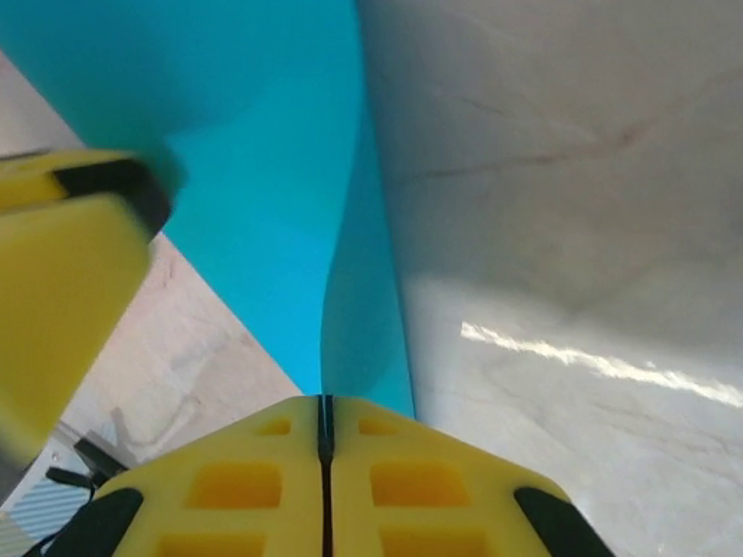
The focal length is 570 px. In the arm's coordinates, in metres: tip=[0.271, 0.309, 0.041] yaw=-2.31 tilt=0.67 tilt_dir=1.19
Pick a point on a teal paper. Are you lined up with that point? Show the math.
Teal paper: pixel (172, 3)
Spot straight below the gripper: (418, 310)
Error right in the image ~ -0.054 m
Error up in the image ~ 0.052 m
Image right, in the arm's axes = (cos(yaw), sin(yaw)) = (cos(-2.31), sin(-2.31)) = (-0.674, -0.739)
Image up, in the arm's axes = (-sin(yaw), cos(yaw)) = (0.739, -0.674)
Move = error right * image right + error up * image up = -0.054 * (-0.674, -0.739) + 0.052 * (0.739, -0.674) = (0.075, 0.005) m
Target = tip + move = (0.271, 0.309) + (0.075, 0.005) = (0.346, 0.314) m
Length of the move = sqrt(0.075**2 + 0.005**2) = 0.075 m
Lined up (within 0.02 m)? 0.075 >= 0.02, so no
